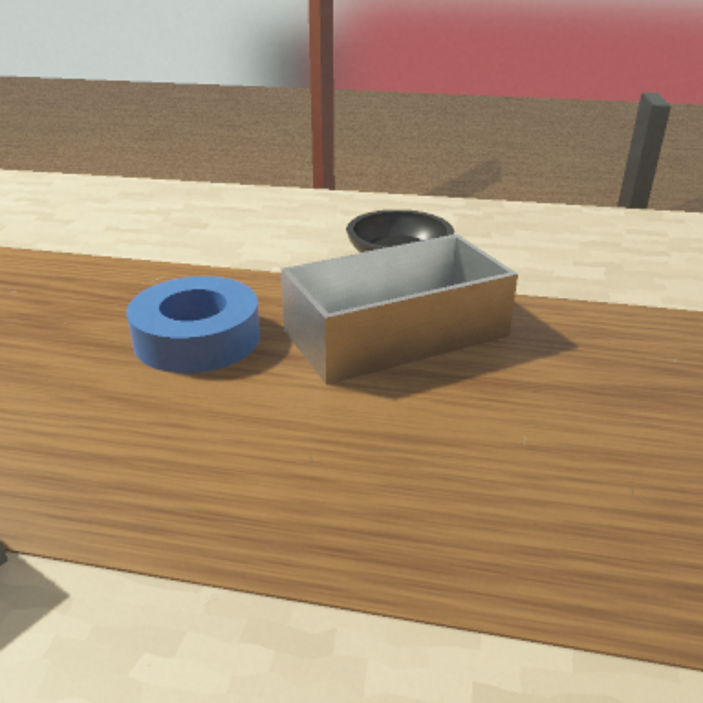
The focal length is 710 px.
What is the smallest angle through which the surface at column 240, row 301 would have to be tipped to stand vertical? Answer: ~90 deg
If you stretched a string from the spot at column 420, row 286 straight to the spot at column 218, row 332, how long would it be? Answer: ~4.6 in
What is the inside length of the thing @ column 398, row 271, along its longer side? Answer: ~3.7 in
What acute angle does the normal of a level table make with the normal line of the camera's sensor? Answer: ~58 deg
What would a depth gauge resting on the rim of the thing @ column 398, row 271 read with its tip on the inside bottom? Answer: ~1.2 in
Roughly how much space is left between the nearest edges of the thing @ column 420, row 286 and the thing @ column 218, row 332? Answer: ~0.5 in
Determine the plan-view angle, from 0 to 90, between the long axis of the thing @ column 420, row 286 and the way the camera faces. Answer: ~64 deg
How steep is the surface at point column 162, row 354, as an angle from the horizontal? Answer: ~90 deg
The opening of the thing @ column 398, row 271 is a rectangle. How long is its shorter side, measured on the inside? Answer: ~1.9 in
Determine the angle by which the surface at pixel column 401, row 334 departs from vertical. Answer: ~0 deg
